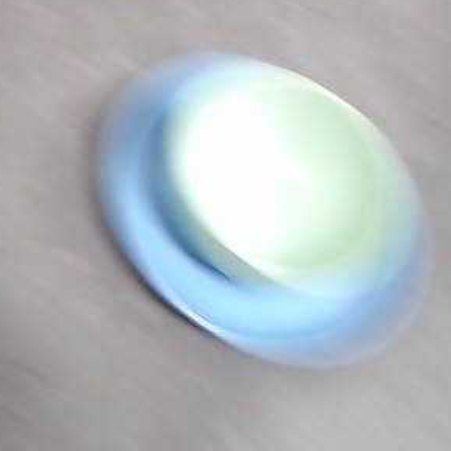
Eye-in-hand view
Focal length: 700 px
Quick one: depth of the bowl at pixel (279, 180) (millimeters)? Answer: ~453 mm
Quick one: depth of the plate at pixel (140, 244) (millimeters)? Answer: ~388 mm
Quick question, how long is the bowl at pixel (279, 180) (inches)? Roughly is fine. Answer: ~9 in
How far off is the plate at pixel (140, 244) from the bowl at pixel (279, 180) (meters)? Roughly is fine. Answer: ~0.12 m
